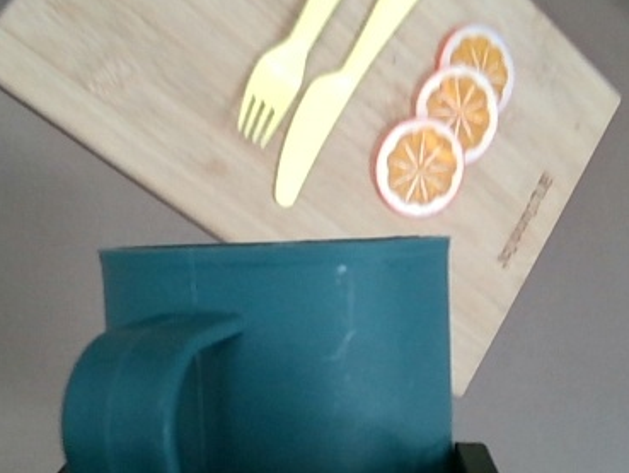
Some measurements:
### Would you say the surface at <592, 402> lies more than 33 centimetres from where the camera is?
Yes.

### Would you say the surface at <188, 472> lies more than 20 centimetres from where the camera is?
No.

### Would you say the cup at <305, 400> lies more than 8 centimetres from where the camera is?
Yes.

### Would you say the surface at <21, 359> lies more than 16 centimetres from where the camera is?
Yes.

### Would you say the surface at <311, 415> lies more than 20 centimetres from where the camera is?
No.

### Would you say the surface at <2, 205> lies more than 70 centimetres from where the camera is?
No.

